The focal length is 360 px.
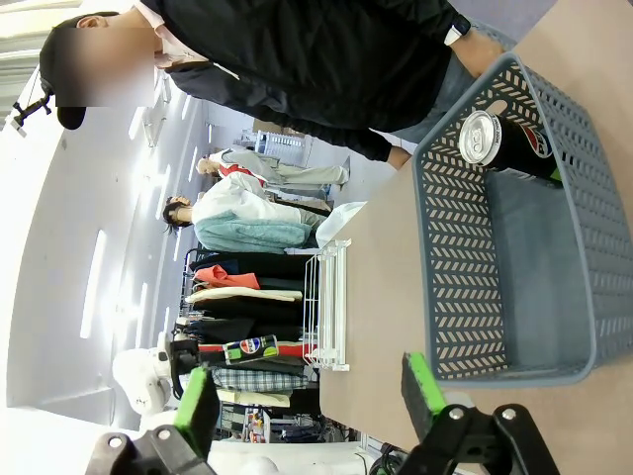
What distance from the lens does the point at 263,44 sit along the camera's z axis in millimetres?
595

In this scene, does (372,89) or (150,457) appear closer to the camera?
(150,457)

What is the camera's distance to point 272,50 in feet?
1.973

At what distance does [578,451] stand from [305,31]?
0.783m

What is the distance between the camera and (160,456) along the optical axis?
8.1cm

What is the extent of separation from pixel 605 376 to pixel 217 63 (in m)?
0.801

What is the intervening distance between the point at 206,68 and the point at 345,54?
29.9 cm

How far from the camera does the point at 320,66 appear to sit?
0.627 metres

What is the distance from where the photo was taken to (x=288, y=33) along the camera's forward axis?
588 millimetres

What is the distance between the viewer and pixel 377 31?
0.584 meters

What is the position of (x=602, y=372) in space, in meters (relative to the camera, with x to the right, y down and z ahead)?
(0.328, 0.139, 0.292)

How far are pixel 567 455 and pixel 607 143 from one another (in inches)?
15.00

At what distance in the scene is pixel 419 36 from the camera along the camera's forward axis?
0.596 metres

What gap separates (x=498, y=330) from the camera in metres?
0.462

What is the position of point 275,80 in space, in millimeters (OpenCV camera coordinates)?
(-69, -323, 642)

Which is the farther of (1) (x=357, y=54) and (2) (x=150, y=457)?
(1) (x=357, y=54)
